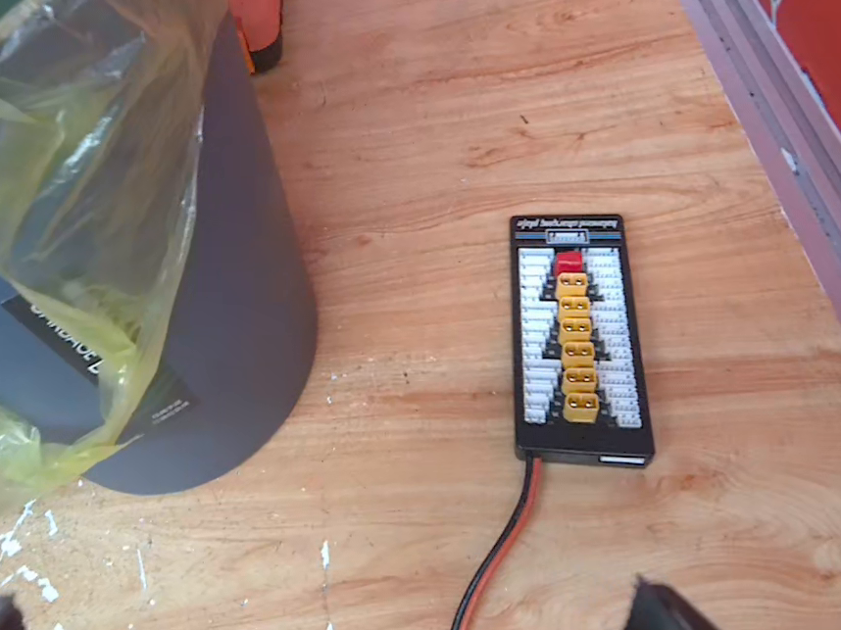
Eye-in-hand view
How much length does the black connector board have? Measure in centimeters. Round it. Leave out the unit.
14
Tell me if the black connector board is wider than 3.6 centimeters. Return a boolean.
true
